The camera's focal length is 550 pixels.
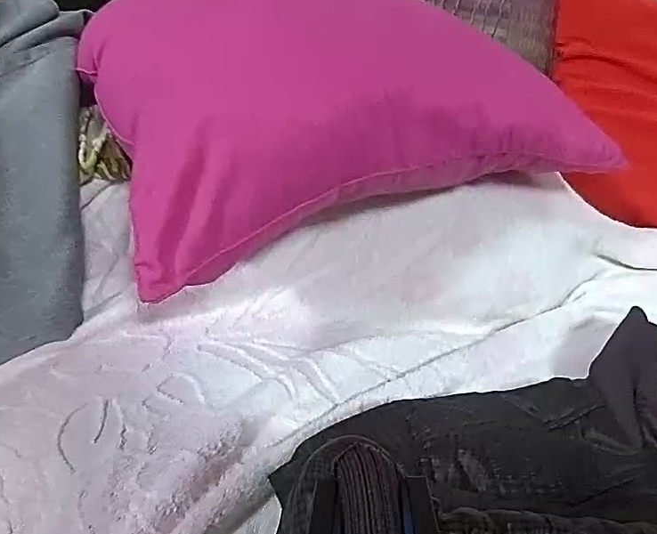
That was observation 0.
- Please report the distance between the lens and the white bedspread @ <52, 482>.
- about 27.0 centimeters
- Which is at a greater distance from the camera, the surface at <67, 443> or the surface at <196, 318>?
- the surface at <196, 318>
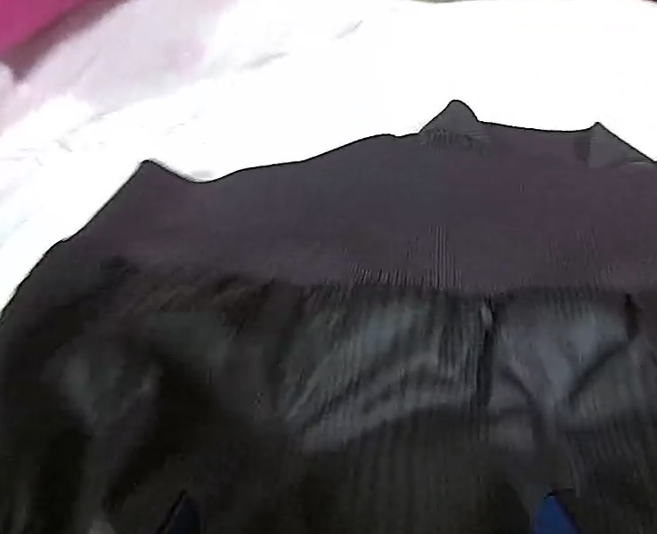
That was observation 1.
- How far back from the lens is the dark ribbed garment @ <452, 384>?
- about 14.2 centimeters
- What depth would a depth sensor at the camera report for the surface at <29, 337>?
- about 15.5 centimeters
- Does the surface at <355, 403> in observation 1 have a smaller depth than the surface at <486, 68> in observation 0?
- yes
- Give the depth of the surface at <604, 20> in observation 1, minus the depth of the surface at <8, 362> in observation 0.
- 8.4 centimeters
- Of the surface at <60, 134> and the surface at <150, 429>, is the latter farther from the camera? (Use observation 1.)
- no
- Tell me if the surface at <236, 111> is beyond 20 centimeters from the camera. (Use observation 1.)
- yes
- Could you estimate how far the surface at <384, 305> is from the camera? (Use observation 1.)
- about 16.4 centimeters
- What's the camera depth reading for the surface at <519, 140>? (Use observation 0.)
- about 36.0 centimeters
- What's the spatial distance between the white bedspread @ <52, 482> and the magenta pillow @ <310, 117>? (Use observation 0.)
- about 25.7 centimeters
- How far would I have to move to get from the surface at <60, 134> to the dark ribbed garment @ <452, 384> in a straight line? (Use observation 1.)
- about 33.5 centimeters
